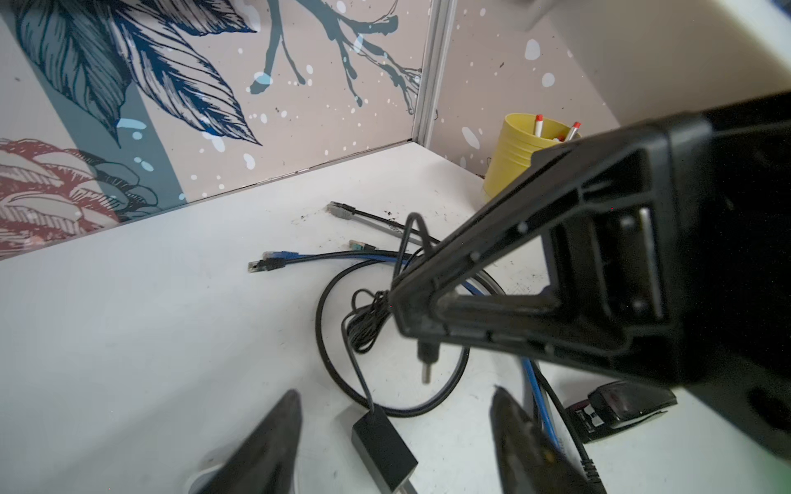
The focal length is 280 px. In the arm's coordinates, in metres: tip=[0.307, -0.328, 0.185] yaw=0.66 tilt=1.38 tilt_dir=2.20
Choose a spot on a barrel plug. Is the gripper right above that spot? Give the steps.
Barrel plug: at (427, 360)
Where the gripper would land: below the image
Error right in the image ≈ 0.013 m
Error up in the image ≈ 0.010 m
Image right, in the arm's axes = (cos(yaw), sin(yaw)) = (cos(0.66), sin(0.66)) = (0.790, 0.613)
Image up, in the arm's axes = (-sin(yaw), cos(yaw)) = (-0.613, 0.790)
Move = error right * image right + error up * image up = 0.013 * (0.790, 0.613) + 0.010 * (-0.613, 0.790) = (0.004, 0.016) m
Goal = tip + move = (0.307, -0.328) + (0.004, 0.016) = (0.311, -0.312) m
Length of the move = sqrt(0.004^2 + 0.016^2) = 0.016 m
Lined up (within 0.02 m)? 0.016 < 0.02, so yes
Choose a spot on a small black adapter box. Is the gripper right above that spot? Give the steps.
Small black adapter box: at (383, 449)
Where the gripper would land: below the image
Error right in the image ≈ 0.012 m
Error up in the image ≈ 0.030 m
Image right, in the arm's axes = (cos(yaw), sin(yaw)) = (cos(0.66), sin(0.66)) = (0.790, 0.613)
Image up, in the arm's axes = (-sin(yaw), cos(yaw)) = (-0.613, 0.790)
Move = error right * image right + error up * image up = 0.012 * (0.790, 0.613) + 0.030 * (-0.613, 0.790) = (-0.009, 0.031) m
Goal = tip + move = (0.307, -0.328) + (-0.009, 0.031) = (0.298, -0.297) m
Length of the move = sqrt((-0.009)^2 + 0.031^2) = 0.032 m
Lined up (within 0.02 m)? 0.032 >= 0.02, so no
